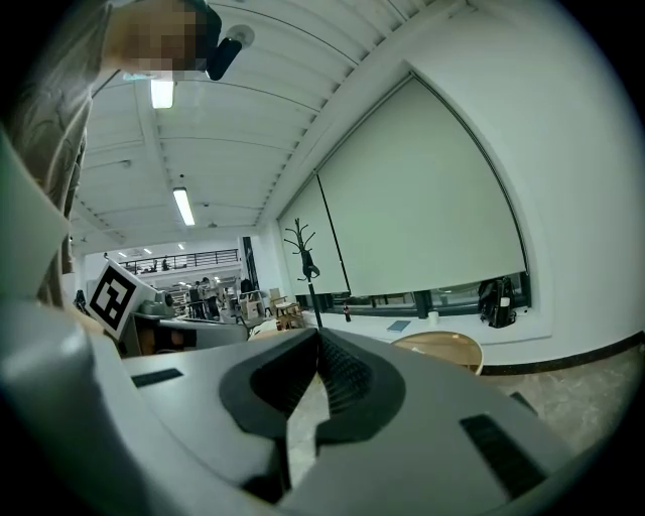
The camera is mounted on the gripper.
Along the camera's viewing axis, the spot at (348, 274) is 190cm out.
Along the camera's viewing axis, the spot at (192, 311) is 416cm out.
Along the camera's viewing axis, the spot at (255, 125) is 146cm out.
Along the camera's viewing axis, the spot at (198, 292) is 453cm out.
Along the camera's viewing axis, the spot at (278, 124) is 155cm out.
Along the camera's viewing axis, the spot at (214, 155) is 164cm out.
